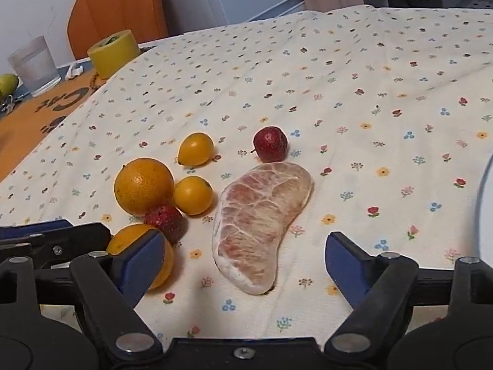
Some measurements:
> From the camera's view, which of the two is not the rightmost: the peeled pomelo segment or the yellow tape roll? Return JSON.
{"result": "the yellow tape roll"}
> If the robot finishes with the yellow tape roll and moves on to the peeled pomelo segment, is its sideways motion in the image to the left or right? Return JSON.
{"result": "right"}
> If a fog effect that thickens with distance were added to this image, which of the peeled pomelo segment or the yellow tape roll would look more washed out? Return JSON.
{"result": "the yellow tape roll"}
